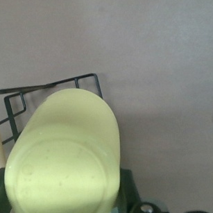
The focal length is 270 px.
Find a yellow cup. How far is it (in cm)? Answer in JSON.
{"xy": [62, 173], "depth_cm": 12.5}
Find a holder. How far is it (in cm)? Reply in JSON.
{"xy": [95, 83], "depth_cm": 35.2}
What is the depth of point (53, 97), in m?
0.189
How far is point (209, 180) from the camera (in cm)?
32.9
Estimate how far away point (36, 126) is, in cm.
13.8
